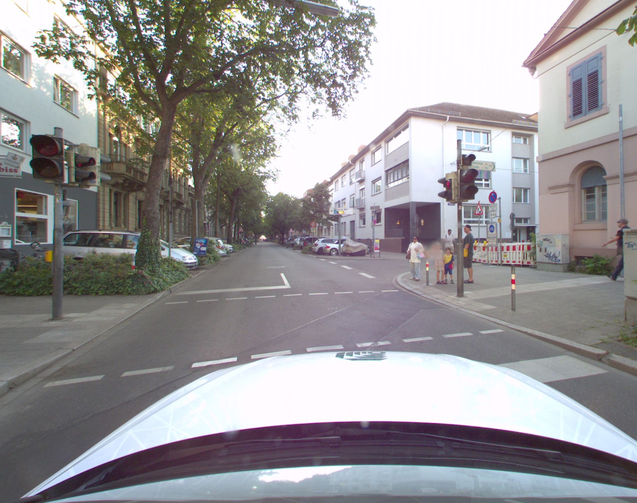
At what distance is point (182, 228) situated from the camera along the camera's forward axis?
126 feet

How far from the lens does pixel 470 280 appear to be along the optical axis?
9.14 m

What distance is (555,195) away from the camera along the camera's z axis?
426 inches

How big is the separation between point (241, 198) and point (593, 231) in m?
38.1

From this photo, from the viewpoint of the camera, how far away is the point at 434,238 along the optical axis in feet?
77.8

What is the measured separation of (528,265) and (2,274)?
57.6 ft

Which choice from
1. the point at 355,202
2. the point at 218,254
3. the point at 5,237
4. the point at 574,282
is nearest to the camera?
the point at 574,282

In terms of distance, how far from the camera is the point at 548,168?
11028 millimetres

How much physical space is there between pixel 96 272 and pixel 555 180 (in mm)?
15384

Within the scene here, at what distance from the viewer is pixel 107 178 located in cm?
669

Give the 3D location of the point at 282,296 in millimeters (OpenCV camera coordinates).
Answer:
(-856, 1113, 8109)

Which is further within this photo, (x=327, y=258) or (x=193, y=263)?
(x=327, y=258)

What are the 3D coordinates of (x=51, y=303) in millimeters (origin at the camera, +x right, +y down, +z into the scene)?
(-5664, 1068, 7478)

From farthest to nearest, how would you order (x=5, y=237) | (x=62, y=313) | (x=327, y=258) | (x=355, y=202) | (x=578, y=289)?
(x=355, y=202)
(x=327, y=258)
(x=5, y=237)
(x=578, y=289)
(x=62, y=313)

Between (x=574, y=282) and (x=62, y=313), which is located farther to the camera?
(x=574, y=282)

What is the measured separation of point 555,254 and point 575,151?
3786 mm

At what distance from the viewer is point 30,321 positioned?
6076 millimetres

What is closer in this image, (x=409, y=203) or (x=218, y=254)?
(x=218, y=254)

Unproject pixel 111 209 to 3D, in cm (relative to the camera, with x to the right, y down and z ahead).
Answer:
(-1270, -268, 2088)

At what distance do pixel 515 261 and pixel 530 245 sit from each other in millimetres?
1089

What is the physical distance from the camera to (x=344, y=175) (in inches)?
1654

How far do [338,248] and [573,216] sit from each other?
16.6 m

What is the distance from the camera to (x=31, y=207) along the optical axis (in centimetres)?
1666
